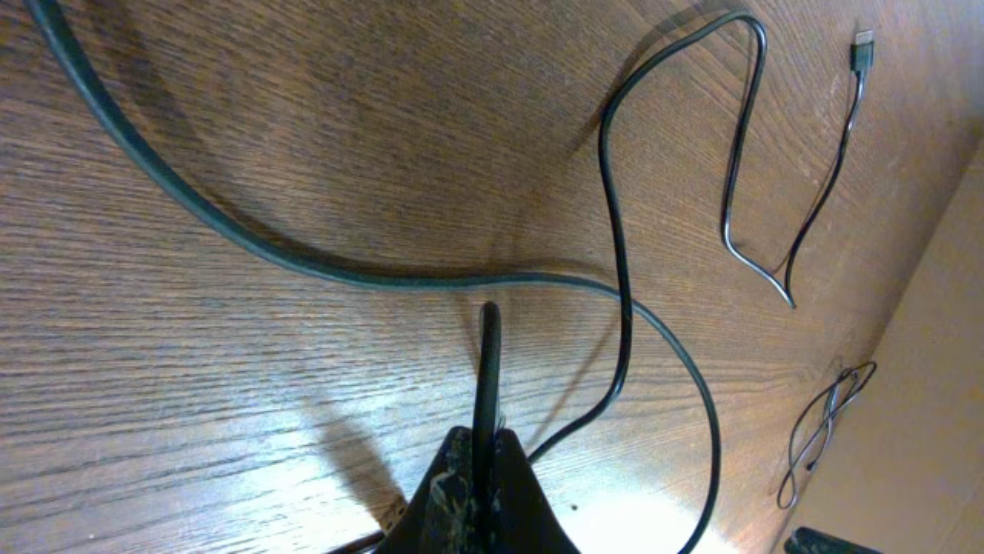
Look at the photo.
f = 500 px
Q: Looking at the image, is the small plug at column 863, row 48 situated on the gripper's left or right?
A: Right.
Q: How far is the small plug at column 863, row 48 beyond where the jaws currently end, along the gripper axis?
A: 27.2 centimeters.
